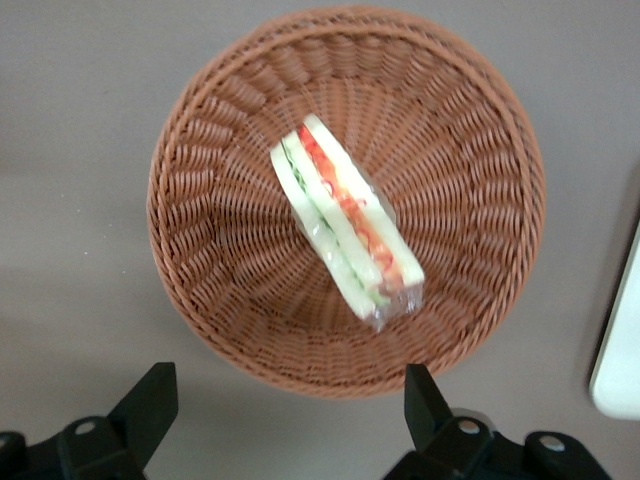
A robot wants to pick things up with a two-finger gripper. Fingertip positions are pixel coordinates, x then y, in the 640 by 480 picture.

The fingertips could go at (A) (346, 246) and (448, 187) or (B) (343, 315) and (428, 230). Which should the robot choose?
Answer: B

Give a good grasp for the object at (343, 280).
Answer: [[327, 283], [399, 212]]

